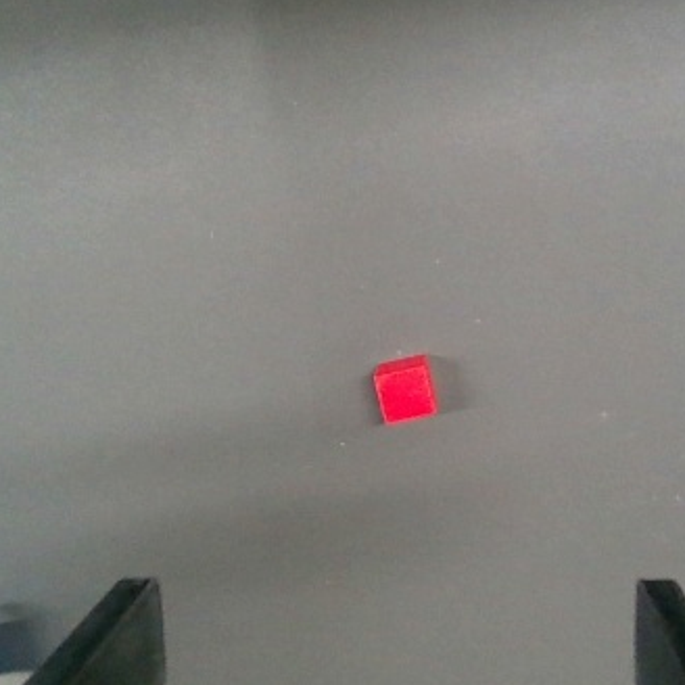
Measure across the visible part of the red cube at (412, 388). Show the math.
Actual span ≈ 4.0 cm
Opposite edges: (376, 395), (434, 384)
Span in the image = √((434 − 376)² + (395 − 384)²) = 59 px
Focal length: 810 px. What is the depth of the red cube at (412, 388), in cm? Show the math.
Distance = focal length × actual span / span in the image = 810 × 4.0 / 59 = 54.9 cm
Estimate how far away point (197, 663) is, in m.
0.62
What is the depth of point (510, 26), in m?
0.54
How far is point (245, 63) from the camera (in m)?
0.55
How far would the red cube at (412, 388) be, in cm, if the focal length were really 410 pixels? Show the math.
Distance = focal length × actual span / span in the image = 410 × 4.0 / 59 = 27.8 cm
